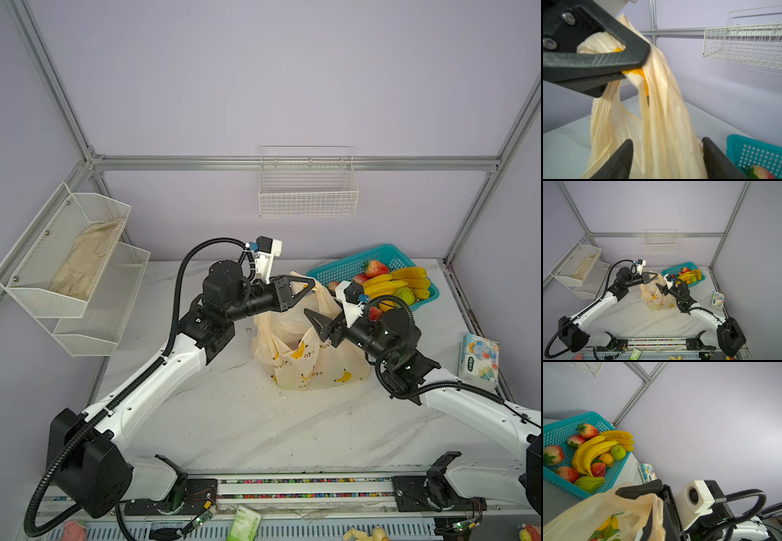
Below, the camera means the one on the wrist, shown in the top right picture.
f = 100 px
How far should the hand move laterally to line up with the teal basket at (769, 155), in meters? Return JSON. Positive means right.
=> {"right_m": 0.292}
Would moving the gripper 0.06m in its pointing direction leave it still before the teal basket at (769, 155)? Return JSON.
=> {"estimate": true}
